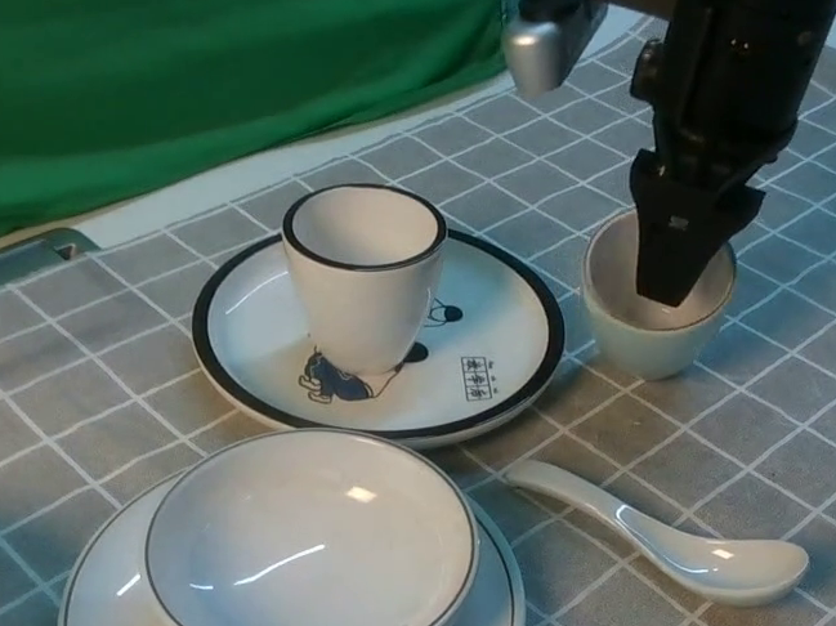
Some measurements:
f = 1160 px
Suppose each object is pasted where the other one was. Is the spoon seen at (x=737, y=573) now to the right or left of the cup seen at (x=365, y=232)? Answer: left
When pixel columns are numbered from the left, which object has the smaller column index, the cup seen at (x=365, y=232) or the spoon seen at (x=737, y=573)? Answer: the cup
